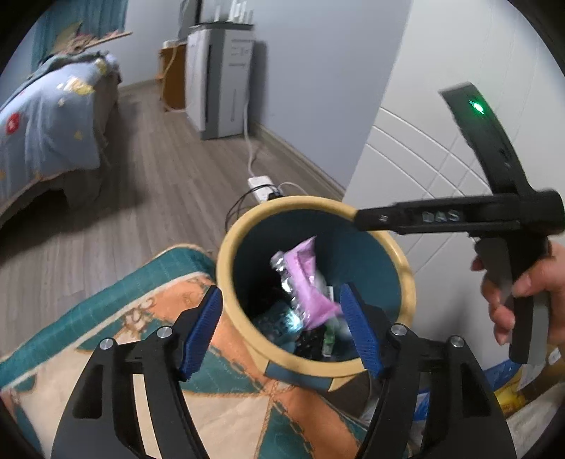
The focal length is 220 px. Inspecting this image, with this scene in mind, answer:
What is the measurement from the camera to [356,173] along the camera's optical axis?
472mm

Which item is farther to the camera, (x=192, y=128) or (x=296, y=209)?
(x=192, y=128)

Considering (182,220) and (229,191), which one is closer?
(182,220)

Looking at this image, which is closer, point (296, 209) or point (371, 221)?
point (371, 221)

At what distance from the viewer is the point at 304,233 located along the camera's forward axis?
366 mm

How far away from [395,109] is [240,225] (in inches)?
13.96

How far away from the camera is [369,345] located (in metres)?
0.074

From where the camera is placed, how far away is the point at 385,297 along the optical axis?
293 mm

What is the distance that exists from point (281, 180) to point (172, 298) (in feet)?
2.230

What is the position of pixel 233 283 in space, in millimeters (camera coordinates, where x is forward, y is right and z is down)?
(237, -56, 57)

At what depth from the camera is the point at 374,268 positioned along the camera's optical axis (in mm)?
331

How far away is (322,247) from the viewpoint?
1.285 feet

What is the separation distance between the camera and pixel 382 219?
0.503 feet

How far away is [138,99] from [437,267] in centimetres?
253.5

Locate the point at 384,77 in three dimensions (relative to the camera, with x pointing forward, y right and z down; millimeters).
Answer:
(425, 273, -419)

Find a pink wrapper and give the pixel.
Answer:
(304, 282)

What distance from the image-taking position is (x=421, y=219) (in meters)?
0.109

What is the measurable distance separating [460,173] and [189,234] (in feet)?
2.152
